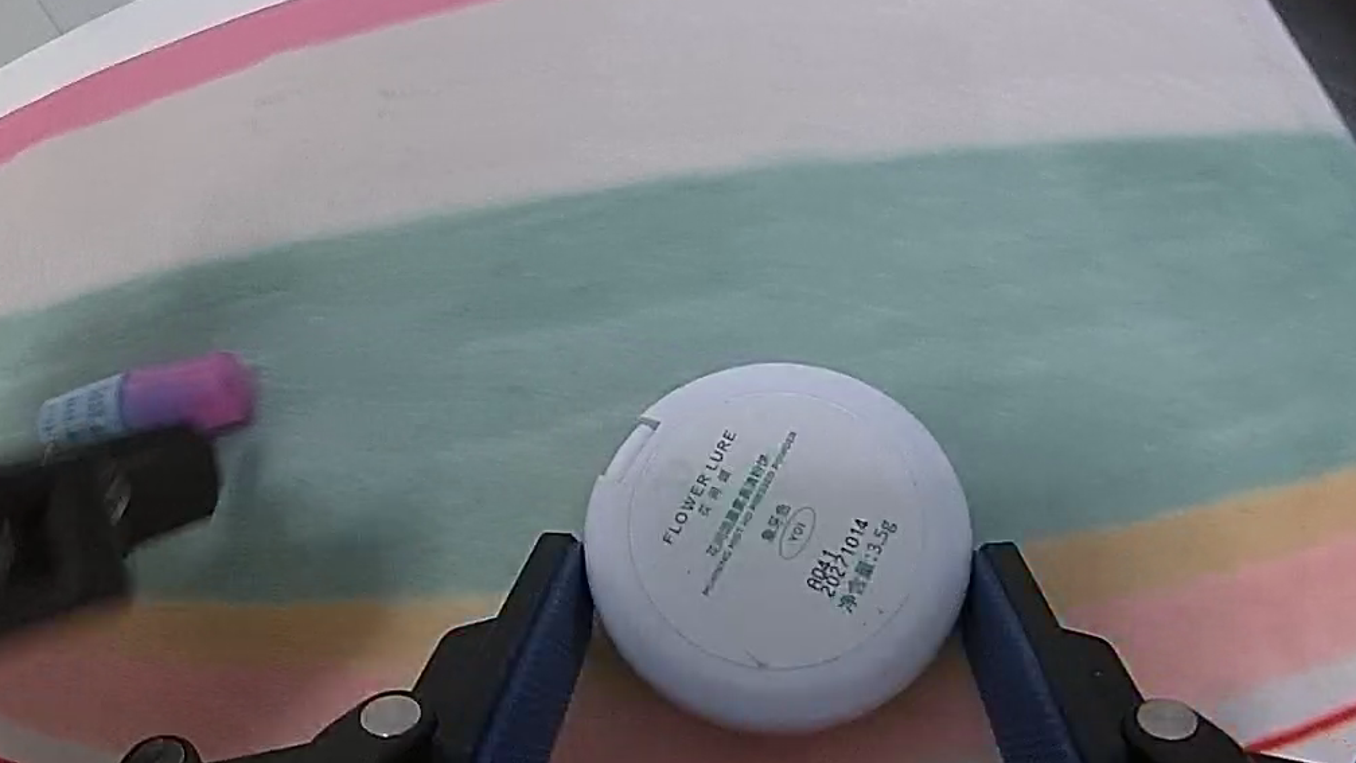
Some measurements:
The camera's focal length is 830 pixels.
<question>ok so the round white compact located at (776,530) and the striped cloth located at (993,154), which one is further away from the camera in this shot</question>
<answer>The farther one is the striped cloth.</answer>
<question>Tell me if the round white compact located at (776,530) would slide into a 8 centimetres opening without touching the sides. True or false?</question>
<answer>True.</answer>
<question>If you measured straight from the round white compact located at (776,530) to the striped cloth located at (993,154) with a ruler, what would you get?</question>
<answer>It's about 10 centimetres.</answer>
